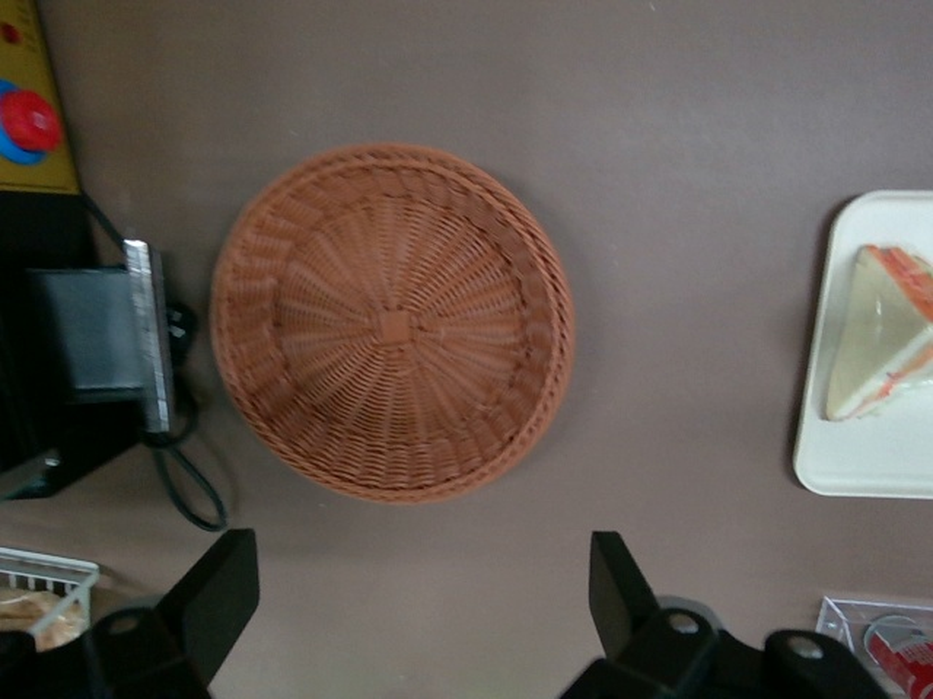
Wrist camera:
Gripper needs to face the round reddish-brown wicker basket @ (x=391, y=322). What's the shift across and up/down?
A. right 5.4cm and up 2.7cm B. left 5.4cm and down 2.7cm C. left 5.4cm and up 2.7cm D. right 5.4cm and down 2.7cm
C
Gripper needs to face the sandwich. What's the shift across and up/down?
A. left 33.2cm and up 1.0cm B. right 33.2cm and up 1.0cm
B
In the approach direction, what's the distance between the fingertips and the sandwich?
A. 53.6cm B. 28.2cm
B
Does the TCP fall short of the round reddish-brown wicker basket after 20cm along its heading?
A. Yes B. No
A
